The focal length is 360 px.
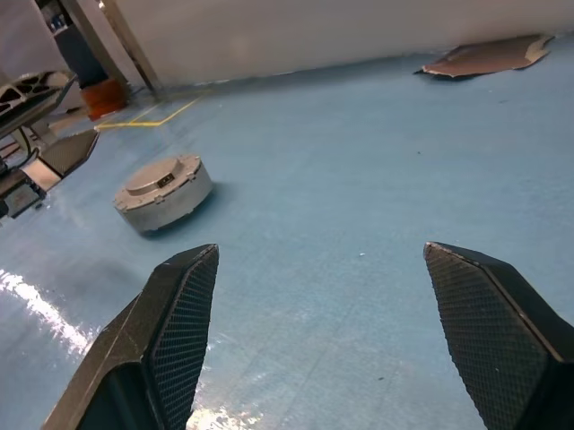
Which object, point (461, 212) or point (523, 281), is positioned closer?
point (523, 281)

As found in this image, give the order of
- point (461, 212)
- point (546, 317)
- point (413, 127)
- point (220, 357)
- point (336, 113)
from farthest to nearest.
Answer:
point (336, 113) → point (413, 127) → point (461, 212) → point (220, 357) → point (546, 317)

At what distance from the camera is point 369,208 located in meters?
0.26

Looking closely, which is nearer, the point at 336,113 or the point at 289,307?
the point at 289,307

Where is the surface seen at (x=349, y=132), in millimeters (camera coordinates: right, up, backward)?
(68, 85, -363)

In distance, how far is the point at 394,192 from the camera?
26.3 centimetres

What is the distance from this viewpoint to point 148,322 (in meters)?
0.07

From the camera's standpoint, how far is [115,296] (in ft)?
0.91

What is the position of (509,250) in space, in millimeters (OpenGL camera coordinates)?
(124, -19, -193)

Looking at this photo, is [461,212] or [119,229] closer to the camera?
[461,212]

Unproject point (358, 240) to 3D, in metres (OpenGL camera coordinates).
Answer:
(0.050, -0.017, -0.236)

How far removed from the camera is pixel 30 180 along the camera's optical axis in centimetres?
24.5

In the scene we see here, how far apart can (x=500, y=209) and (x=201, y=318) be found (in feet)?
0.67

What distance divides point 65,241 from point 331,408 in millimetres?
356

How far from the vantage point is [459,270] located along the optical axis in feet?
0.28

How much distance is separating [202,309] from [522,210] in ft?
0.68

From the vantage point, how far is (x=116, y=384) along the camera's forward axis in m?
0.06

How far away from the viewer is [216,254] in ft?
0.34

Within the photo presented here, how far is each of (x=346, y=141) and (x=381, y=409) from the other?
0.25 metres

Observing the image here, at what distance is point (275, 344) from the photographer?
0.19 metres

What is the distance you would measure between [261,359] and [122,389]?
0.14 metres

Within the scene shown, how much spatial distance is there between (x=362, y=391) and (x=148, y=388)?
0.410 ft

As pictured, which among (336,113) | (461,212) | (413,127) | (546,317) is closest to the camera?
(546,317)
